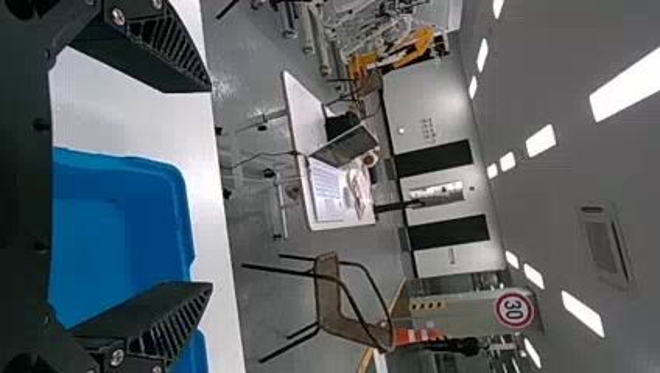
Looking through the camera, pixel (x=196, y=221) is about 2 feet away.
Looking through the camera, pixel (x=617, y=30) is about 9 feet away.
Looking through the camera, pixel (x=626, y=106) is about 9 feet away.
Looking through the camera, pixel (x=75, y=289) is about 1 foot away.
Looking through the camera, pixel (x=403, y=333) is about 15 feet away.
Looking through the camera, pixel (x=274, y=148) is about 9 feet away.
